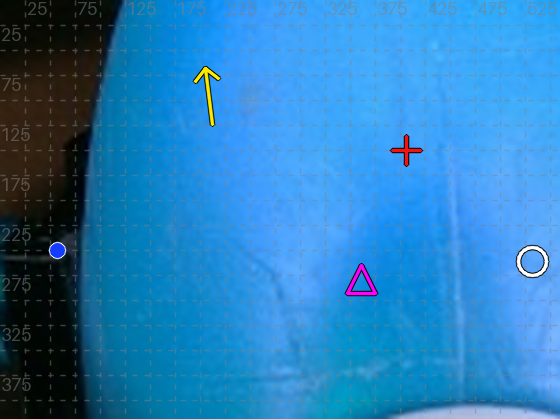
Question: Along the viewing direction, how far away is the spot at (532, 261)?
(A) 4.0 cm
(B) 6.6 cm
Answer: (B)

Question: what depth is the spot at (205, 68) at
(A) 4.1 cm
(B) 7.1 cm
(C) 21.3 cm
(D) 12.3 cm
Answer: (B)

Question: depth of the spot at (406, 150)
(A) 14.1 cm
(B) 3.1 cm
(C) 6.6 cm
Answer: (C)

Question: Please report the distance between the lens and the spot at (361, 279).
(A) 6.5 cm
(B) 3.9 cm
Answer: (A)

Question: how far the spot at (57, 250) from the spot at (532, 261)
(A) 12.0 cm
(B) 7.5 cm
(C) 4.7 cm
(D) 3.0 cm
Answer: (C)

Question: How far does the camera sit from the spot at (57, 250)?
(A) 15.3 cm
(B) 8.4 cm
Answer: (B)

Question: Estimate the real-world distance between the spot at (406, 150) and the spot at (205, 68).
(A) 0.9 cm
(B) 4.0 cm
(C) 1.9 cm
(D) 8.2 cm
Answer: (C)

